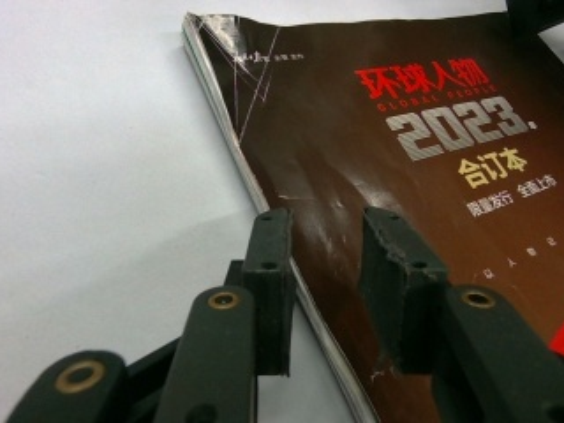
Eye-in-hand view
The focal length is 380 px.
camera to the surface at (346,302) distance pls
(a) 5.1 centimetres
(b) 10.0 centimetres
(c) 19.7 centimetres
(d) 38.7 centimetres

b

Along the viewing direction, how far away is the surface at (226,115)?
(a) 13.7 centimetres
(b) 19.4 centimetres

a

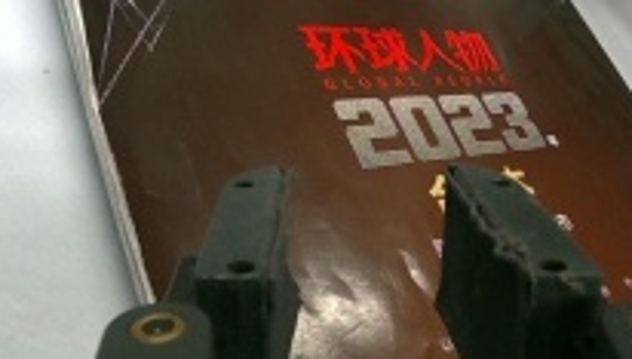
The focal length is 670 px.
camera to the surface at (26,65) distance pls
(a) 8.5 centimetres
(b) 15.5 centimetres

b

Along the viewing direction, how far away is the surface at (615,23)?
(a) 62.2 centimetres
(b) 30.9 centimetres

b

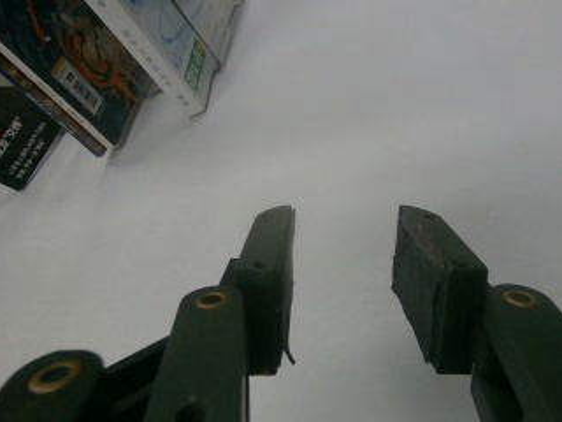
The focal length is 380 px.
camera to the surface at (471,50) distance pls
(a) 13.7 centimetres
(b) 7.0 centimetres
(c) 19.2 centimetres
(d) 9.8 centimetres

c

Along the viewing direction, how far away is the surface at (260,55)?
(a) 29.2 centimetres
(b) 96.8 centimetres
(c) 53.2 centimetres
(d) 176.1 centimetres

a

